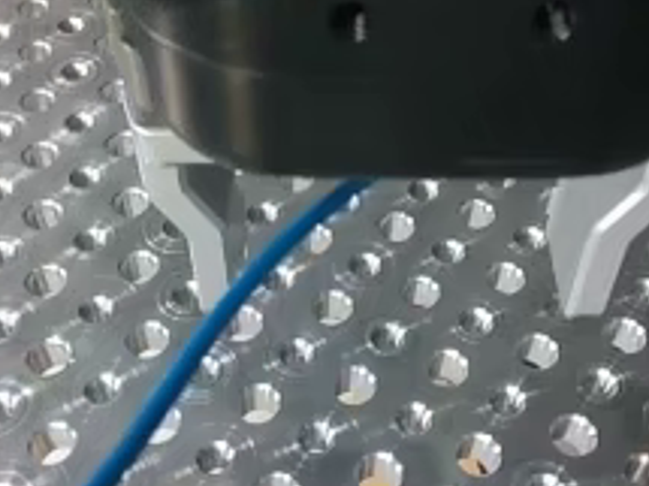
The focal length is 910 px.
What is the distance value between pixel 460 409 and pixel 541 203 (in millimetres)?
62

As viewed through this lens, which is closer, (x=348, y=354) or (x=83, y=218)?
(x=348, y=354)

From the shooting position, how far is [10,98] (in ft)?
0.790

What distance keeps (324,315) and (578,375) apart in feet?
0.180

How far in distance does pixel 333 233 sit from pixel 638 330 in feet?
0.234

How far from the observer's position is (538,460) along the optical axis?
0.179m

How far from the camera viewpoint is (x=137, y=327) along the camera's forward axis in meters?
0.197

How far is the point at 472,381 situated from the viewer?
190 mm

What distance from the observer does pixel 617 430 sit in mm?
184

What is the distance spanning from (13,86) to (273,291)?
0.097m

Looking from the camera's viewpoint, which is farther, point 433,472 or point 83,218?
point 83,218

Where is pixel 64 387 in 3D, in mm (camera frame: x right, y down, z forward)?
(-53, 29, 187)

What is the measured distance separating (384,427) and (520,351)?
3.5 centimetres

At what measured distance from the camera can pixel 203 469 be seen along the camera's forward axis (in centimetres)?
17.7

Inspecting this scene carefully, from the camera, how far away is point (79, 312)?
0.199 m

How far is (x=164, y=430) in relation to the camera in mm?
181

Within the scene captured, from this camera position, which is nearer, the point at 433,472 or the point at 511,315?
the point at 433,472

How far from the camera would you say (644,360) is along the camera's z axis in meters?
0.194

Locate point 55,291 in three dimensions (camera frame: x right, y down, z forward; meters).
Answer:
(-0.059, 0.011, 0.203)

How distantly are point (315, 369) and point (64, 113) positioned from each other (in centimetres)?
10.0

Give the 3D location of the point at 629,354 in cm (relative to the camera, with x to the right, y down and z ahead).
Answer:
(6.5, 2.4, 19.5)
